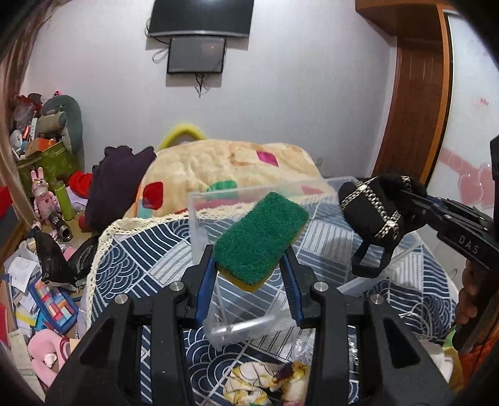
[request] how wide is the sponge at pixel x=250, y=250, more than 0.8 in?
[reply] yes
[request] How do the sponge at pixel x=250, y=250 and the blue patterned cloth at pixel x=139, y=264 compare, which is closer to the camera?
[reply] sponge
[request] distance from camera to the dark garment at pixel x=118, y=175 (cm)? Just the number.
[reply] 54.1
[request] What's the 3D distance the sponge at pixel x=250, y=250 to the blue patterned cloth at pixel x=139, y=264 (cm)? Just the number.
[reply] 19.1
